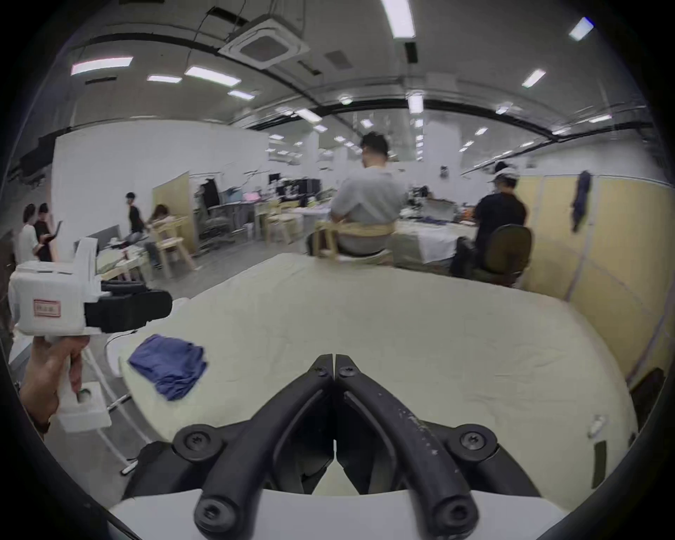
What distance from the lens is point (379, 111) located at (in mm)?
5427

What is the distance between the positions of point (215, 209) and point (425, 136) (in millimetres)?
6091

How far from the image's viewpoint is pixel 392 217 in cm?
118.1

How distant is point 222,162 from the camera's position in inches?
169.57

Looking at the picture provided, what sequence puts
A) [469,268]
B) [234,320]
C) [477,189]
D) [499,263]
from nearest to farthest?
[234,320] → [499,263] → [469,268] → [477,189]

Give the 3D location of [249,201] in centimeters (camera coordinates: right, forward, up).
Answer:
(-162.2, 330.4, 126.0)

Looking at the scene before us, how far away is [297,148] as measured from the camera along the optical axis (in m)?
6.600

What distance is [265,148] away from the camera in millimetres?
5617

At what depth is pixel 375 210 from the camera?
1.097 meters

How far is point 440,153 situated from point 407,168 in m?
1.205

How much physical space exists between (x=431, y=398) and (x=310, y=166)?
777.0cm

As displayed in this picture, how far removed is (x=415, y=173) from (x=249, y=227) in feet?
16.659

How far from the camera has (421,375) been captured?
1.440 feet

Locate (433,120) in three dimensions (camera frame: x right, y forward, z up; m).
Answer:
(2.961, 4.584, 4.667)

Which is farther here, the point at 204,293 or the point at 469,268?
the point at 469,268

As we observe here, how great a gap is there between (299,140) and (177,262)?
6286 millimetres

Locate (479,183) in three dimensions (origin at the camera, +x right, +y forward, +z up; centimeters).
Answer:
(451.8, 496.1, 279.5)

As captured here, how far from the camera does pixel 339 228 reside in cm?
120.9

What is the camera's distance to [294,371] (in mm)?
464

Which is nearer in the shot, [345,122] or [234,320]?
[234,320]

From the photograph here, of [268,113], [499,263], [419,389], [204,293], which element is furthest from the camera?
[268,113]

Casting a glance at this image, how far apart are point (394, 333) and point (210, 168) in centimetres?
561.2

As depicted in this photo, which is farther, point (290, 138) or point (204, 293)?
point (290, 138)
